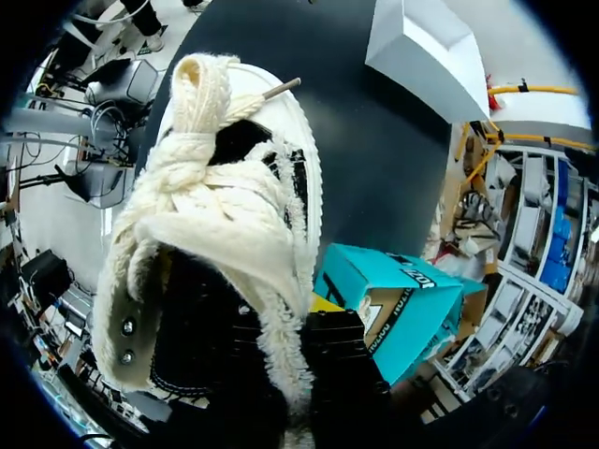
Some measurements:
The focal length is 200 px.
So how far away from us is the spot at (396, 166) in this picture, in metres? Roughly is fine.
Around 0.37 m.
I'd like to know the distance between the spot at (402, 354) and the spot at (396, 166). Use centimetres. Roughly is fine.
Around 48 cm.
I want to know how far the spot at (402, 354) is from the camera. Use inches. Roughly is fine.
It's roughly 15 in from the lens.
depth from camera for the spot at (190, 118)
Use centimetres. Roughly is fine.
The camera is 6 cm from the spot at (190, 118).
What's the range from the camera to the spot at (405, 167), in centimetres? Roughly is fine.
Around 38 cm.
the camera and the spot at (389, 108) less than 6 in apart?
nope
